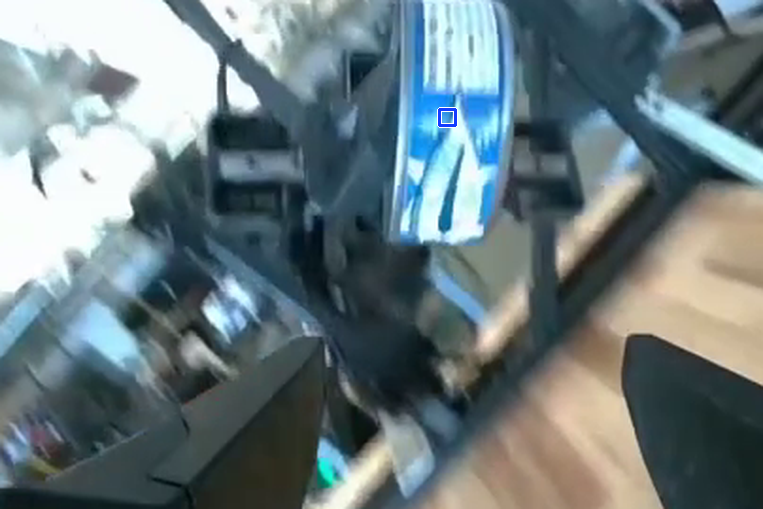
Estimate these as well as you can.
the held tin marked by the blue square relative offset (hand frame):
left: 4 mm, up: 31 mm, forward: 102 mm
